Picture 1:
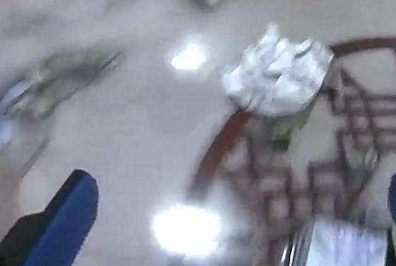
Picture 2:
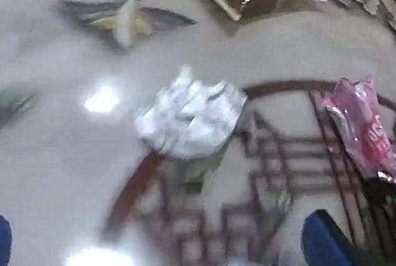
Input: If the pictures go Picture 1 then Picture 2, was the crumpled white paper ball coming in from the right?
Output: Yes.
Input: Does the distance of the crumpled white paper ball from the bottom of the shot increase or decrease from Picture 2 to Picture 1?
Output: Increase.
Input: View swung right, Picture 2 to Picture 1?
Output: No.
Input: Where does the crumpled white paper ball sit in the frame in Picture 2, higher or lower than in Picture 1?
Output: Lower.
